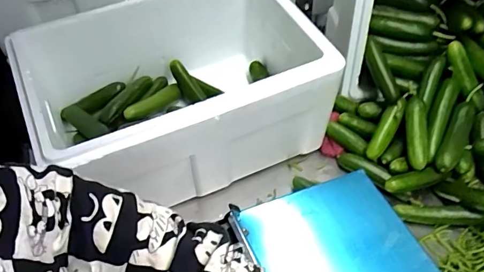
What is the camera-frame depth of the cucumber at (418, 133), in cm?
66.5
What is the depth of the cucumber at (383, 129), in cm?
69.2
